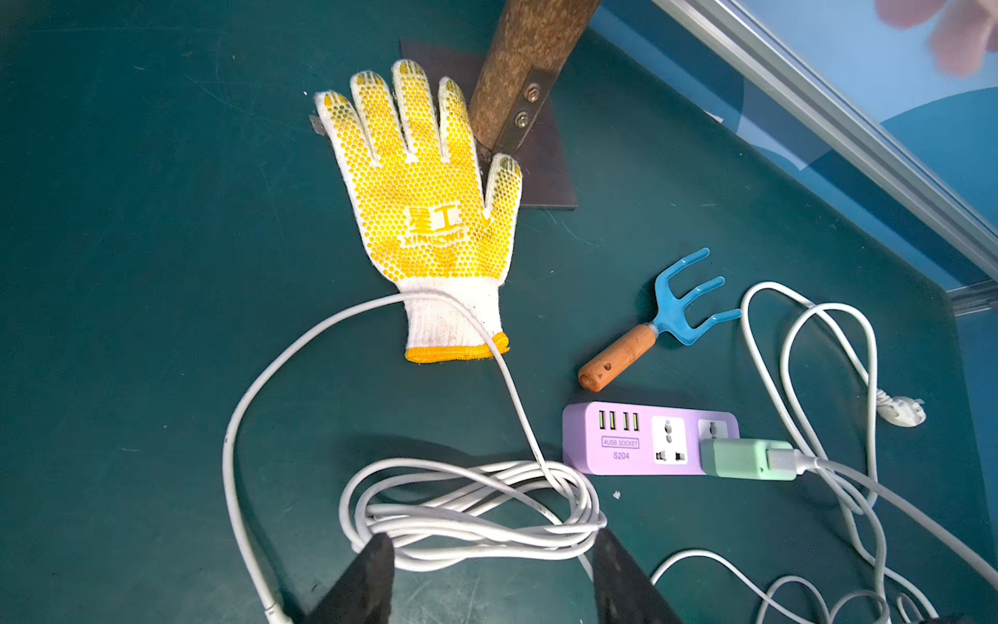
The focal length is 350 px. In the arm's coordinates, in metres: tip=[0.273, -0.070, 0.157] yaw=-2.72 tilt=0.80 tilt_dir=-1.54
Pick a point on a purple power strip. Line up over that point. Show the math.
Purple power strip: pixel (618, 438)
Spot straight below the gripper: (414, 483)
Offset right in the image ≈ 0.142 m
Offset up in the image ≈ 0.023 m
Image right, in the arm's axes = (cos(yaw), sin(yaw)) = (cos(-2.72), sin(-2.72)) = (-0.912, -0.409)
Image up, in the arm's axes = (-sin(yaw), cos(yaw)) = (0.409, -0.912)
Move = offset right × image right + offset up × image up = 0.142 × (-0.912, -0.409) + 0.023 × (0.409, -0.912) = (-0.120, -0.079) m
Target = tip + move = (0.273, -0.070) + (-0.120, -0.079) = (0.153, -0.149) m
Distance to move = √((-0.120)² + (-0.079)²) = 0.144 m
Lined up before moving (within 0.02 m)? 0.144 ≥ 0.02, so no
